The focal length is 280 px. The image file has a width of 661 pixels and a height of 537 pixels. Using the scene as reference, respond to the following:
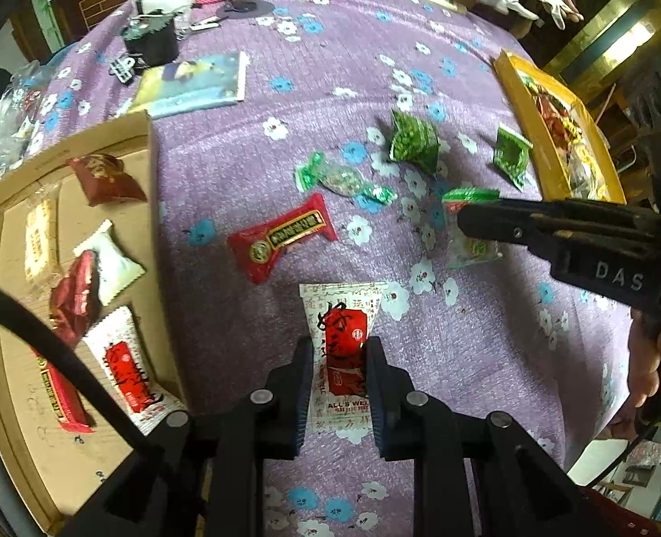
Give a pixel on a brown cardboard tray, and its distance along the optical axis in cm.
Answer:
(152, 194), 15.3 cm

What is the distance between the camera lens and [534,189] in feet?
0.811

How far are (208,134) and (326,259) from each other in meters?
0.137

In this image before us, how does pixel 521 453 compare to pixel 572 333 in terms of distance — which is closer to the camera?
pixel 521 453

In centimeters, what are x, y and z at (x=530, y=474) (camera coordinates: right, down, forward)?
(5.1, 5.2, 4.2)

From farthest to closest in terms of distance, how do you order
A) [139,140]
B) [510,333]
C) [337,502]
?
[510,333] > [139,140] > [337,502]

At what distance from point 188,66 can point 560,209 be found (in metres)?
0.331

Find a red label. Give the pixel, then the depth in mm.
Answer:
[342, 334], 117 mm

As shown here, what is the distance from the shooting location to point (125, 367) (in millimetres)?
120

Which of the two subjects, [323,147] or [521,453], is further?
[323,147]

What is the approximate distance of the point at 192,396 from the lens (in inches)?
5.63

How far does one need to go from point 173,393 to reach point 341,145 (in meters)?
0.213

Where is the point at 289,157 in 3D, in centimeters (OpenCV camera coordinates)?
(-3.1, -8.2, 19.4)

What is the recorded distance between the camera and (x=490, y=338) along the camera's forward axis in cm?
19.0

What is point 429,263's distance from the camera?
194 mm

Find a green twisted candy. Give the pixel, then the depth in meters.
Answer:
(342, 181), 0.183 meters

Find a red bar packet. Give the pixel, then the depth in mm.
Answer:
[281, 242], 167 mm

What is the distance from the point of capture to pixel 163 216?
6.57 inches

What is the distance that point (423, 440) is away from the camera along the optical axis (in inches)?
2.41

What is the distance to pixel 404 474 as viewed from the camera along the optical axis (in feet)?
0.487

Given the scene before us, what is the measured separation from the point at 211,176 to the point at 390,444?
7.58 inches
